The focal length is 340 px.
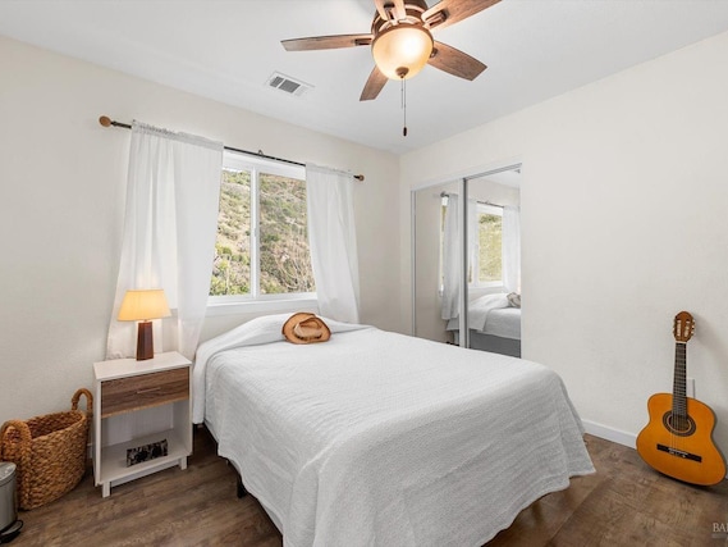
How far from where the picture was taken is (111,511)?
1.72 metres

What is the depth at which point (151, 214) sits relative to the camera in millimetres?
2372

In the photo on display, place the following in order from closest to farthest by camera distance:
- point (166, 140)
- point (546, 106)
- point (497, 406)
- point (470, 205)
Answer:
1. point (497, 406)
2. point (166, 140)
3. point (546, 106)
4. point (470, 205)

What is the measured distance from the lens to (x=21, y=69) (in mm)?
1997

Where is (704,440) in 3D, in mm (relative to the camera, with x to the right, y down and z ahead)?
(1936, 950, 2042)

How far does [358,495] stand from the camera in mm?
1053

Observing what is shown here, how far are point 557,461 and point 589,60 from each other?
98.6 inches

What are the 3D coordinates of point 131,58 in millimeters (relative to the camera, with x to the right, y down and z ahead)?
(-1555, -1431, 2191)

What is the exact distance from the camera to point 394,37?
149 centimetres

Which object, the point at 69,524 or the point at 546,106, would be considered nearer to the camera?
the point at 69,524

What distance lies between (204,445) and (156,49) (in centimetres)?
271

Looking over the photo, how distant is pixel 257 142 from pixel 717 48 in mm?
3204

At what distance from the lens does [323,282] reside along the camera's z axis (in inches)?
131

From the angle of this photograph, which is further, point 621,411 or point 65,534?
point 621,411

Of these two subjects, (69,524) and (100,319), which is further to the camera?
(100,319)

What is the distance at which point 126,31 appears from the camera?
6.42ft

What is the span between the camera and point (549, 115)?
2902 mm

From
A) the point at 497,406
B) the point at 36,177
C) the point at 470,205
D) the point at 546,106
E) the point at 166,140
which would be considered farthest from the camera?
the point at 470,205

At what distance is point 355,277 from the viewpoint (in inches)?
140

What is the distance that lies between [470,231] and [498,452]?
8.01 ft

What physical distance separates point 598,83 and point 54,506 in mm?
4413

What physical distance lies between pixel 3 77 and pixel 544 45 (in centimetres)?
332

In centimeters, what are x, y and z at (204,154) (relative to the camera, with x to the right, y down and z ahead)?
(-126, -93, 261)
